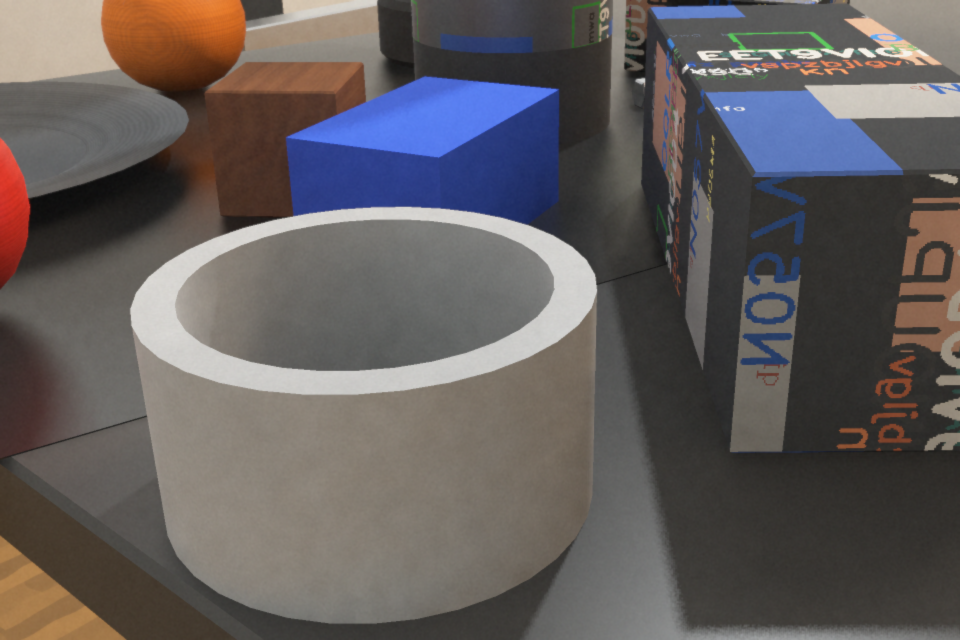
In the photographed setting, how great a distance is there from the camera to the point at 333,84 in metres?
0.393

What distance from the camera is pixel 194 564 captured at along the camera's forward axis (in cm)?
22.0

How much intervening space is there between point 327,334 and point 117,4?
0.343m

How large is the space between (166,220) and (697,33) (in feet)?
0.643

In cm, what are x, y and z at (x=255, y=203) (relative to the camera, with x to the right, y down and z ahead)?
(-8.0, -4.2, 40.5)

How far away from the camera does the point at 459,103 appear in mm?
384

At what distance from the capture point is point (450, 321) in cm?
27.2

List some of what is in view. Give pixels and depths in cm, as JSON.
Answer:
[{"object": "box", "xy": [809, 222], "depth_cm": 23.3}, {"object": "cube", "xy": [264, 123], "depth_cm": 39.2}]

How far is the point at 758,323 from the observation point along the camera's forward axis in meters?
0.243

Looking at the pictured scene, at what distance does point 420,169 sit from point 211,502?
0.151 meters

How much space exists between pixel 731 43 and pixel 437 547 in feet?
0.668

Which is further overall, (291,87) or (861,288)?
(291,87)

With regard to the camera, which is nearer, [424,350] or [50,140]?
[424,350]

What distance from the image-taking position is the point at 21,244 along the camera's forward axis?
325mm

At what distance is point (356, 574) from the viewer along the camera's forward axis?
0.668 ft

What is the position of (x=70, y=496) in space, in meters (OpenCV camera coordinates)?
(-0.090, 0.039, 0.249)

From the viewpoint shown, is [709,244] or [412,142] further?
[412,142]

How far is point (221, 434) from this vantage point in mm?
198
